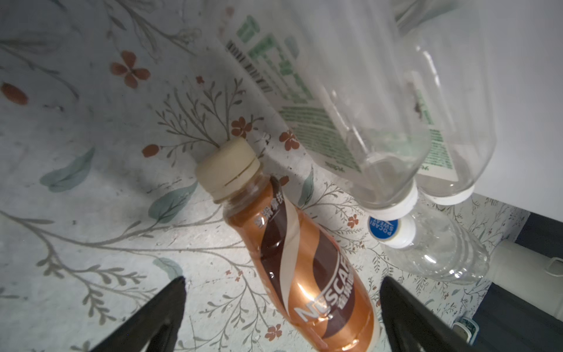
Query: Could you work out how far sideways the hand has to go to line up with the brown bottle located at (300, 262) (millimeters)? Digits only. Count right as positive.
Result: 11
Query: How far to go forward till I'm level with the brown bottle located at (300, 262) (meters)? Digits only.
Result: 0.015
